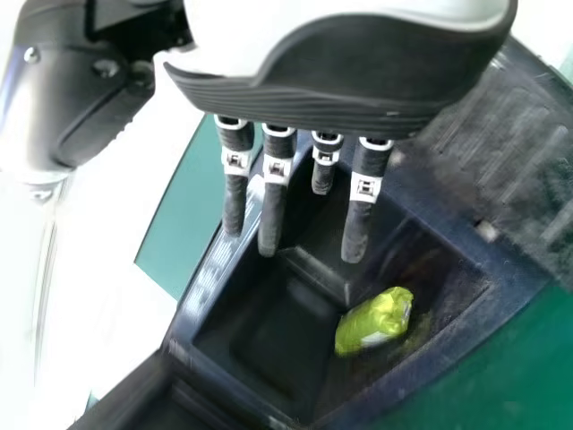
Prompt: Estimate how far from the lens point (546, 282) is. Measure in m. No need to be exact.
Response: Around 0.21 meters.

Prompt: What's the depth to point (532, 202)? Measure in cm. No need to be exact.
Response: About 17 centimeters from the camera.

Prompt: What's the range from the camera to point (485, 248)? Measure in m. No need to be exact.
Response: Approximately 0.22 meters.

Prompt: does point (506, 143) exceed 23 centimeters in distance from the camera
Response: No.

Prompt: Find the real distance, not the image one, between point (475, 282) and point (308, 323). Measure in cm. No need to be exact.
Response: roughly 33 centimeters

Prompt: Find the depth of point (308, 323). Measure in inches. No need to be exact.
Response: About 20 inches.

